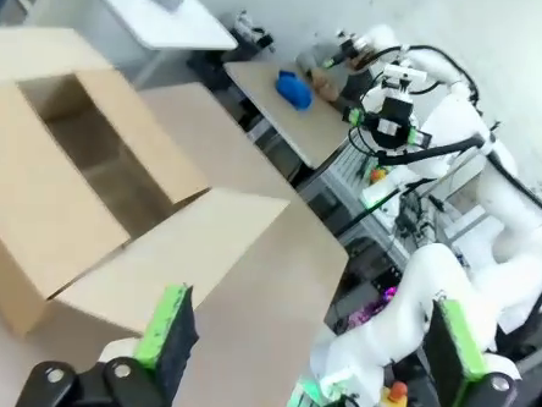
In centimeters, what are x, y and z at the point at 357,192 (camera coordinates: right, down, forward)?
(39.1, -4.9, 199.0)

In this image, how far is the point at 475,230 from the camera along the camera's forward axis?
1.920m

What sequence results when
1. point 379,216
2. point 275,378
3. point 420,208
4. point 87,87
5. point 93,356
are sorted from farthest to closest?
point 420,208
point 379,216
point 275,378
point 87,87
point 93,356

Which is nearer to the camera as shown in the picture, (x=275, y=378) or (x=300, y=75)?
(x=275, y=378)

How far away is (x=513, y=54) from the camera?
2653 mm

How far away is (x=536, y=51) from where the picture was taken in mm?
2577

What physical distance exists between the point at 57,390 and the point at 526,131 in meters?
3.337

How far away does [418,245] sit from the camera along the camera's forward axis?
2.087m

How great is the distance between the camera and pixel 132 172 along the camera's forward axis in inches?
27.84

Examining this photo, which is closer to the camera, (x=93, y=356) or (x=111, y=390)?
(x=111, y=390)

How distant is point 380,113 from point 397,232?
1346 millimetres

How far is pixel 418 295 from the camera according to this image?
0.858 metres

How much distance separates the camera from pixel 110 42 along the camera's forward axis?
2.040 meters

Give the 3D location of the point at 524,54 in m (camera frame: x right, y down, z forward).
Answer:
(1.766, -1.038, 2.623)

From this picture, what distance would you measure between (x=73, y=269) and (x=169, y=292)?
1.033 ft

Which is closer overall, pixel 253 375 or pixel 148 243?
pixel 148 243

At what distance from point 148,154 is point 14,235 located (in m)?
0.244

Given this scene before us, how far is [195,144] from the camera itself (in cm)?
92.2

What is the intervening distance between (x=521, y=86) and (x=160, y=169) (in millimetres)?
2962

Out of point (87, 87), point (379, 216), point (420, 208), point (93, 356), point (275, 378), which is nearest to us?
point (93, 356)

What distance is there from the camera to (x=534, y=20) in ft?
8.229

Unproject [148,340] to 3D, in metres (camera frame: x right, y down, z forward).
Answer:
(-0.033, 0.036, 0.110)
